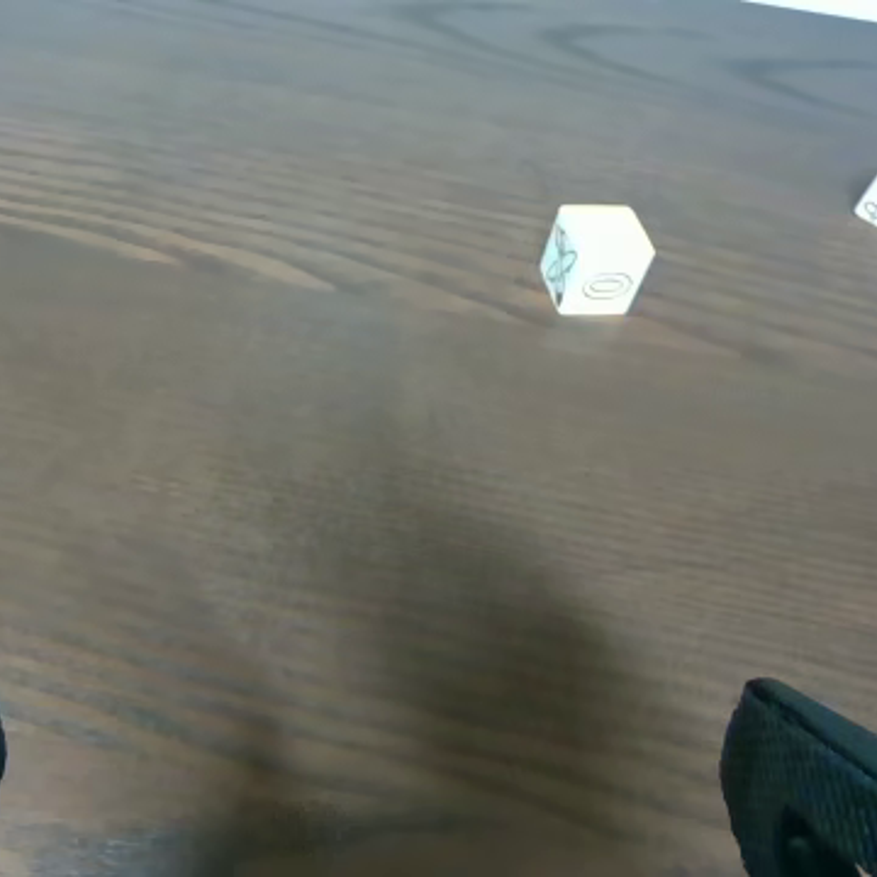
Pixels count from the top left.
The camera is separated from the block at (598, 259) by 29.3 centimeters.
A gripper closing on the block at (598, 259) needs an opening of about 4.2 centimeters.
